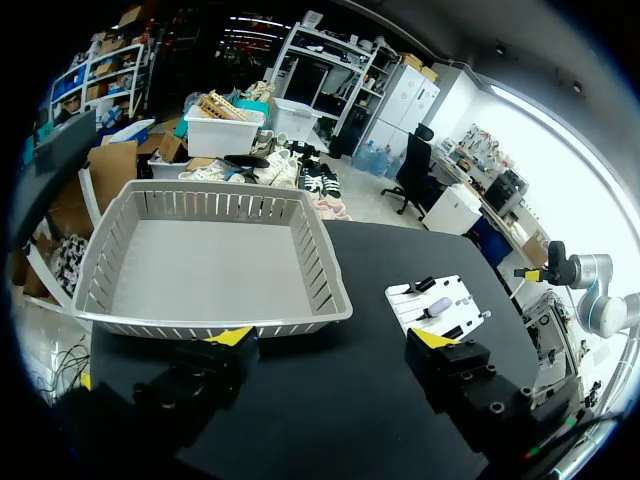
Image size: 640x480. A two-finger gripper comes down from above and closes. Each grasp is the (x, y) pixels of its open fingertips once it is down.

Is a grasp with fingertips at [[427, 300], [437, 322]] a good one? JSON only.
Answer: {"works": true}

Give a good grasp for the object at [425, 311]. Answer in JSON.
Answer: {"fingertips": [[428, 301], [439, 320]]}

